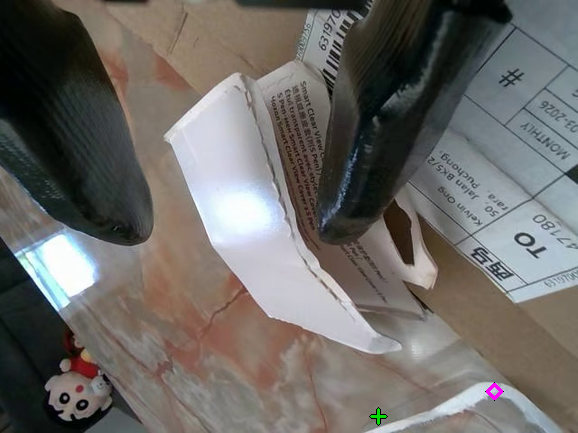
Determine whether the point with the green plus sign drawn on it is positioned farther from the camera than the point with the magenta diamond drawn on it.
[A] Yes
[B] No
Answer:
[A] Yes
